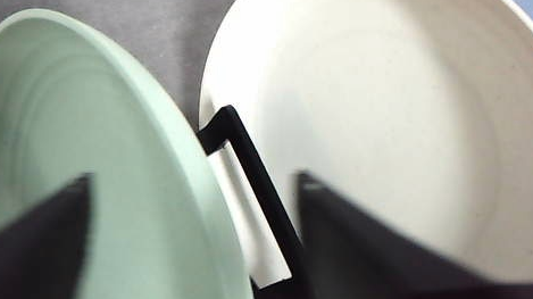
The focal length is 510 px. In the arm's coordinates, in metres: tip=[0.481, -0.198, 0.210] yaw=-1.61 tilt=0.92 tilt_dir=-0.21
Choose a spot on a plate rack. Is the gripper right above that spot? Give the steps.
Plate rack: pixel (268, 196)
Spot straight below the gripper: (182, 206)
Gap right in the picture: about 0.066 m
Gap up in the picture: about 0.044 m
Picture right, in the arm's axes = (cos(yaw), sin(yaw)) = (cos(-1.61), sin(-1.61)) = (-0.039, -0.999)
Picture up, in the arm's axes = (-sin(yaw), cos(yaw)) = (0.999, -0.039)
Move = gap right * picture right + gap up * picture up = 0.066 * (-0.039, -0.999) + 0.044 * (0.999, -0.039) = (0.041, -0.068) m
New position = tip + move = (0.481, -0.198) + (0.041, -0.068) = (0.522, -0.266) m
Length of the move = sqrt(0.041^2 + (-0.068)^2) = 0.079 m
Lined up (within 0.02 m)? 0.079 >= 0.02, so no
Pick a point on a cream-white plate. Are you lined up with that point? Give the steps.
Cream-white plate: pixel (379, 141)
Spot straight below the gripper: (182, 206)
Gap right in the picture: about 0.109 m
Gap up in the picture: about 0.060 m
Picture right, in the arm's axes = (cos(yaw), sin(yaw)) = (cos(-1.61), sin(-1.61)) = (-0.039, -0.999)
Picture up, in the arm's axes = (-sin(yaw), cos(yaw)) = (0.999, -0.039)
Move = gap right * picture right + gap up * picture up = 0.109 * (-0.039, -0.999) + 0.060 * (0.999, -0.039) = (0.056, -0.111) m
New position = tip + move = (0.481, -0.198) + (0.056, -0.111) = (0.537, -0.309) m
Length of the move = sqrt(0.056^2 + (-0.111)^2) = 0.124 m
Lined up (within 0.02 m)? 0.124 >= 0.02, so no
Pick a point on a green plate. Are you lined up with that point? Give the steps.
Green plate: pixel (107, 199)
Spot straight below the gripper: (182, 206)
Gap right in the picture: about -0.019 m
Gap up in the picture: about 0.018 m
Picture right, in the arm's axes = (cos(yaw), sin(yaw)) = (cos(-1.61), sin(-1.61)) = (-0.039, -0.999)
Picture up, in the arm's axes = (-sin(yaw), cos(yaw)) = (0.999, -0.039)
Move = gap right * picture right + gap up * picture up = -0.019 * (-0.039, -0.999) + 0.018 * (0.999, -0.039) = (0.019, 0.018) m
New position = tip + move = (0.481, -0.198) + (0.019, 0.018) = (0.500, -0.180) m
Length of the move = sqrt(0.019^2 + 0.018^2) = 0.026 m
Lined up (within 0.02 m)? 0.026 >= 0.02, so no
